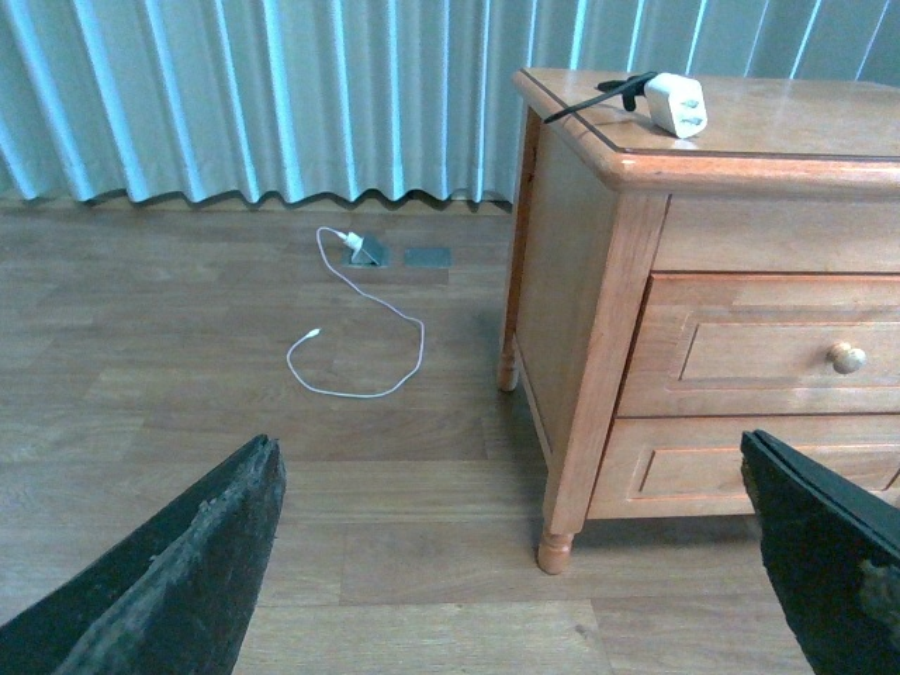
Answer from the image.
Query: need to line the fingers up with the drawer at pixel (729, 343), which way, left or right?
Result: right
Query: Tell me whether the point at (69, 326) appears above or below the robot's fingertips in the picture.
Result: above
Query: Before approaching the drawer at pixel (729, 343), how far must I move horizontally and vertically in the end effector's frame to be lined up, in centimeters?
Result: right: 23.4 cm, then down: 17.1 cm
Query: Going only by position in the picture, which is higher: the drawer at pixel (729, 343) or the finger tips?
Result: the drawer at pixel (729, 343)
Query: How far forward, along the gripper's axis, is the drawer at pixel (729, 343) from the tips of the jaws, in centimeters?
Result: 34.3 cm
